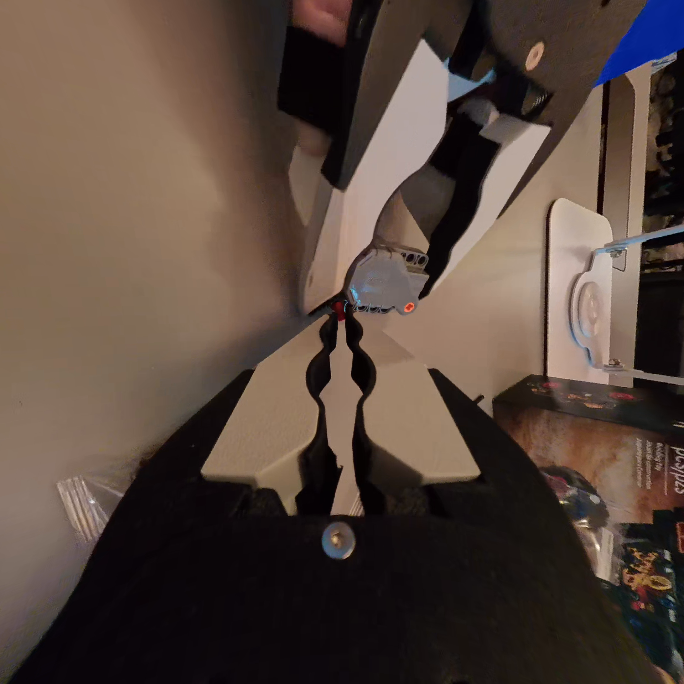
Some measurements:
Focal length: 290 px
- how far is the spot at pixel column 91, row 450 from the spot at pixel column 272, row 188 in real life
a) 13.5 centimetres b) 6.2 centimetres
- a)
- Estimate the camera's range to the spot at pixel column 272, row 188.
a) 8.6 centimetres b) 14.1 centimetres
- b)
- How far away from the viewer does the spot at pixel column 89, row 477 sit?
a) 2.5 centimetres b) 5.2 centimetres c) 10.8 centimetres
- c)
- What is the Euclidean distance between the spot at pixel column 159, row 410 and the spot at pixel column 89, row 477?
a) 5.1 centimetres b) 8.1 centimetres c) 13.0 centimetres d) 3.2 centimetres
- d)
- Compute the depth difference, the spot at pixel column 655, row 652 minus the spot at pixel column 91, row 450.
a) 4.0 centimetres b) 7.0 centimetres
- b)
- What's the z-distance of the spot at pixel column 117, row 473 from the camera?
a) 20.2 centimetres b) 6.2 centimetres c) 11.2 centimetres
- c)
